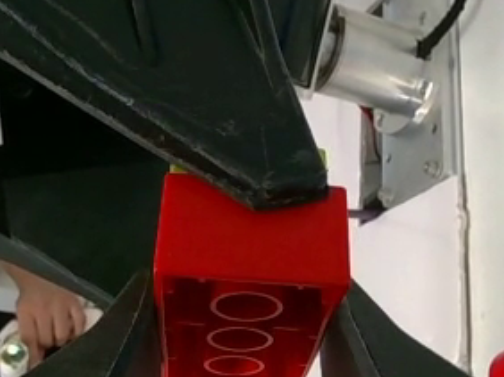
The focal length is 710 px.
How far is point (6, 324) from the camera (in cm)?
102.5
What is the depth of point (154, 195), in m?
0.20
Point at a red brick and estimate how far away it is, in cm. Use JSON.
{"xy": [247, 284], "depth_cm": 11.1}
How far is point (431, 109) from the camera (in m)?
0.50
